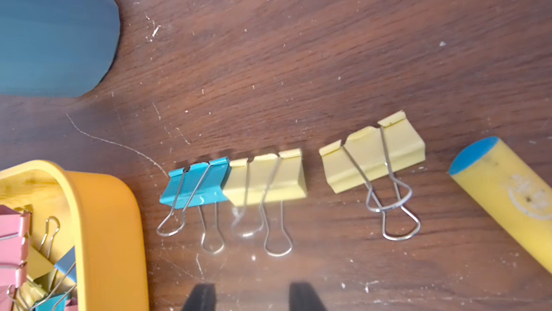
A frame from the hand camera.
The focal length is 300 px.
Given that the yellow binder clip @ (377, 151) won't move, must the blue clip @ (185, 179) go left or right to reach it? -> right
What's the sideways direction that gets the gripper clear of the pink clip @ (1, 223)? -> right
In the image, is the pink clip @ (1, 223) down or up with respect to the yellow binder clip @ (377, 151)? -> down
The yellow binder clip @ (377, 151) is staying where it is; to get the pink clip @ (1, 223) there, must it go farther from the camera or closer to it? -> closer
would the gripper's fingertips end up beyond the blue clip @ (185, 179) after going 20cm forward? (Y/N) -> Y
